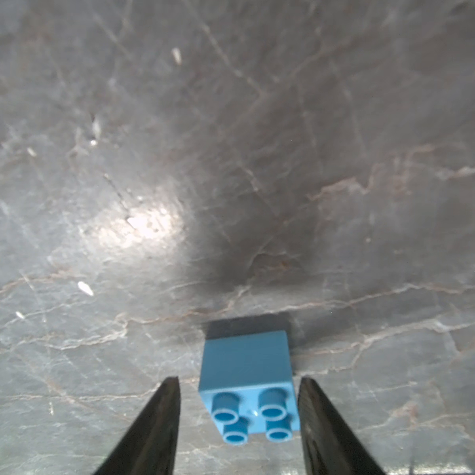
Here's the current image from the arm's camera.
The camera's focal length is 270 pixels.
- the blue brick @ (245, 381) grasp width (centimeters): 3
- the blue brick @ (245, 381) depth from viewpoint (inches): 4
